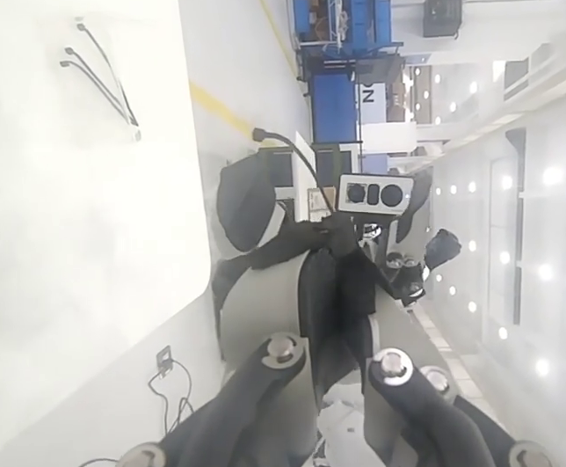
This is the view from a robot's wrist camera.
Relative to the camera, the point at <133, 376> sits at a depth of 159.1 cm.
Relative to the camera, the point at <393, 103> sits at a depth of 659.1 cm.
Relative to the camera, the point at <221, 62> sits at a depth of 281.9 cm.
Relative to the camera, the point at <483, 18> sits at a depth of 527.5 cm.
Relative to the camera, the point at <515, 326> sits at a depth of 588.0 cm.
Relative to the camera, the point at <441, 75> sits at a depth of 680.3 cm.
